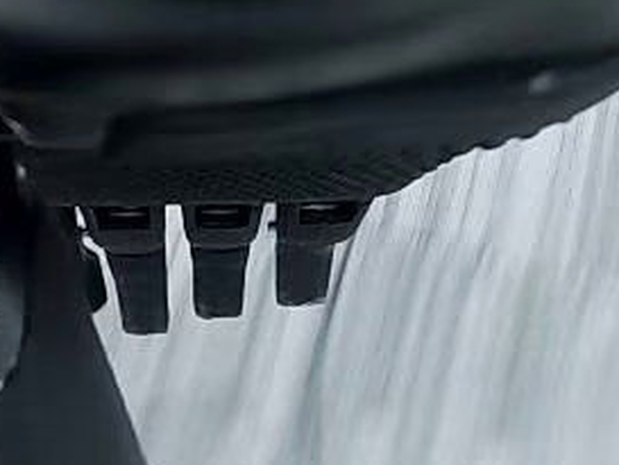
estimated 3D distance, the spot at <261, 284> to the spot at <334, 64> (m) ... 0.420
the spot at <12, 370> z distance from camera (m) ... 0.058
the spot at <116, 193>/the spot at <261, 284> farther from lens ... spot at <261, 284>
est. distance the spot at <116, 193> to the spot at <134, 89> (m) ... 0.018
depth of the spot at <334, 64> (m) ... 0.050
